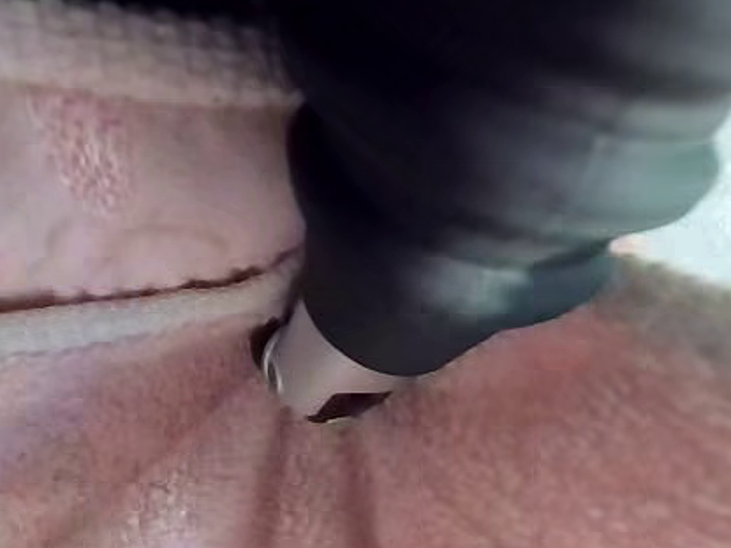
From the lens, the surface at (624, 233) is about 3.0 in away.
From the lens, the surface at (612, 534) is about 3.7 in away.
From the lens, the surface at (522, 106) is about 2.5 in away.
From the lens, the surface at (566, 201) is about 2.8 in away.
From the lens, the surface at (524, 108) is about 2.5 in away.
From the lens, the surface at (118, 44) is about 3.5 in away.
